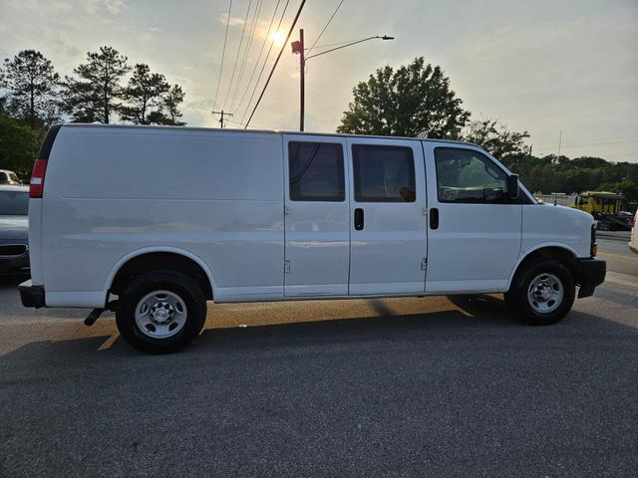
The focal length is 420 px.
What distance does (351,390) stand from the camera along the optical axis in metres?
3.35

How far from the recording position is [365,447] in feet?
8.54

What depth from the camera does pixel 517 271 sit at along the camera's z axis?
5.04 meters

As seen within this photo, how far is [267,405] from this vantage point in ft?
10.2

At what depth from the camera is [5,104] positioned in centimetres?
5206

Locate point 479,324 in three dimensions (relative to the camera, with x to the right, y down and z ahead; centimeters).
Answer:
(198, 105, 512)

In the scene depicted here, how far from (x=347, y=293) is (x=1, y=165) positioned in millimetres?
37092

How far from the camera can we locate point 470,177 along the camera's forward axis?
4848 millimetres

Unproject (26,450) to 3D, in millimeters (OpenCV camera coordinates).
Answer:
(-1786, 1293, 2535)

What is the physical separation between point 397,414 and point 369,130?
28.3m

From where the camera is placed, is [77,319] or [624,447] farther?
[77,319]

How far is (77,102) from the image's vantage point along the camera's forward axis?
4928cm

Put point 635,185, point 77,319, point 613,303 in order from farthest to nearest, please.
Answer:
1. point 635,185
2. point 613,303
3. point 77,319

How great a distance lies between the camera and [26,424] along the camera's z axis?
283 cm

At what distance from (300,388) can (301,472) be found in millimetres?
1025

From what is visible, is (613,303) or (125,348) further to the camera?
(613,303)

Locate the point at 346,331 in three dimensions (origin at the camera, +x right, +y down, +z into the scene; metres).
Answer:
(0.32, 1.08, 4.88)

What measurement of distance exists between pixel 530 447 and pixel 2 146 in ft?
125

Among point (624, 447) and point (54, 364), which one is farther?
point (54, 364)

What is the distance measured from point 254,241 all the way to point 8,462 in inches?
97.9

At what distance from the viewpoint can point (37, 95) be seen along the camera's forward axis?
54.2 metres

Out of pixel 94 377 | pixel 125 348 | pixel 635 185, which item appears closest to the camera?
pixel 94 377

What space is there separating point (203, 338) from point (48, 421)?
1838 millimetres
